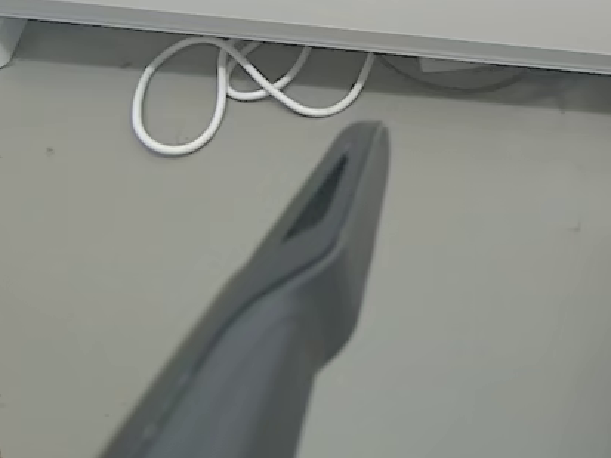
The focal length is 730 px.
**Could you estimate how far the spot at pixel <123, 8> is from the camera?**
about 65.7 cm

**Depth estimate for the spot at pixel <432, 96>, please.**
about 66.2 cm

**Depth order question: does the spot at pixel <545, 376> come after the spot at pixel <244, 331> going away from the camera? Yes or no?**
yes

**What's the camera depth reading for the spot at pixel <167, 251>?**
about 58.3 cm

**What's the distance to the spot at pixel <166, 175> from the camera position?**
about 63.5 cm

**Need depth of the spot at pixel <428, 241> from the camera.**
about 55.5 cm

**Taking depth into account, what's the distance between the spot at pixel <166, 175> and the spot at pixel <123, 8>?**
about 15.0 cm

